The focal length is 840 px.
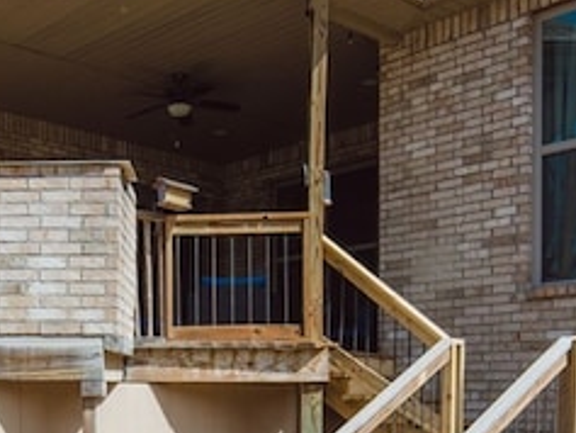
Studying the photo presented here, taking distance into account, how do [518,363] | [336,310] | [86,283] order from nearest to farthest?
[86,283] → [518,363] → [336,310]

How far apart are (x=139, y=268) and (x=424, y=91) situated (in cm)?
288

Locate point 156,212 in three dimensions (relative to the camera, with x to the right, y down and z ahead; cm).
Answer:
(-97, -3, 605)

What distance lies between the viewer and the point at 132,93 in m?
8.74

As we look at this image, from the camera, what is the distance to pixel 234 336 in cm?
583

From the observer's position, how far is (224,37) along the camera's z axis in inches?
293

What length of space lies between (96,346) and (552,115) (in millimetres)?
3891

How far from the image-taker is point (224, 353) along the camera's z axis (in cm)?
567

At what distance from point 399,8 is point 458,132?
3.61 ft

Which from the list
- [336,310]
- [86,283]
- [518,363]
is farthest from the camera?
[336,310]

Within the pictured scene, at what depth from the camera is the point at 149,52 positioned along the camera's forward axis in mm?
7725

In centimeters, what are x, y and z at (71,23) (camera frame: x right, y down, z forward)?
(-183, -162, 700)

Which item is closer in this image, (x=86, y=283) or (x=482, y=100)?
(x=86, y=283)

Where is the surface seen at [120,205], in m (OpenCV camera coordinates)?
(-1.07, -0.07, 5.22)

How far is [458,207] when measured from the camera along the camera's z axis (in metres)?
7.01

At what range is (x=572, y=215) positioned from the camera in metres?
6.53

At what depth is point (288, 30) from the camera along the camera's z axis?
7.41 m

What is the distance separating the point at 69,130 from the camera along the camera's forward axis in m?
9.74

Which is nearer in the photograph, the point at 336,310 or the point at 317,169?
the point at 317,169

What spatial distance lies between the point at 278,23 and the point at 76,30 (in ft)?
5.64

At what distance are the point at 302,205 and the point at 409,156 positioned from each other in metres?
3.42

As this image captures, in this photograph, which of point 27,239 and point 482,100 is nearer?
point 27,239

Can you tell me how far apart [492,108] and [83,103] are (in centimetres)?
429
